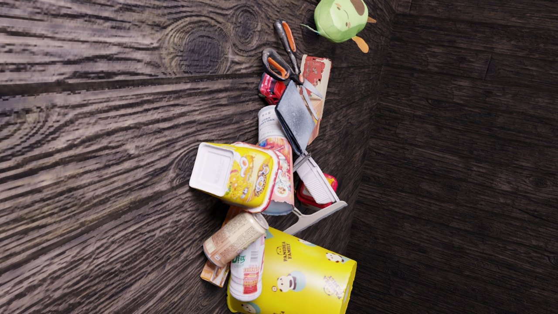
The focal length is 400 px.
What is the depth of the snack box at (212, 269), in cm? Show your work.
Edge pixels: (240, 208), (210, 283)
True size parallel to the image plane ≈ 16.3 cm
Size in the image = √((240 - 210)² + (283 - 208)²) = 81 px
Distance = focal length × true size / size in the image = 400 × 16.3 / 81 = 80.5 cm
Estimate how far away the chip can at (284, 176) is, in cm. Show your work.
Edge pixels: (272, 105), (278, 215)
True size parallel to the image plane ≈ 21.7 cm
Size in the image = √((278 - 272)² + (215 - 105)²) = 110 px
Distance = focal length × true size / size in the image = 400 × 21.7 / 110 = 78.9 cm
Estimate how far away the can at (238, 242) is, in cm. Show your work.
Edge pixels: (207, 258), (263, 215)
True size parallel to the image plane ≈ 12.8 cm
Size in the image = √((263 - 207)² + (258 - 215)²) = 71 px
Distance = focal length × true size / size in the image = 400 × 12.8 / 71 = 72.1 cm
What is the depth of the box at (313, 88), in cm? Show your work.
Edge pixels: (326, 58), (314, 121)
True size parallel to the image plane ≈ 17.2 cm
Size in the image = √((326 - 314)² + (121 - 58)²) = 64 px
Distance = focal length × true size / size in the image = 400 × 17.2 / 64 = 107.5 cm
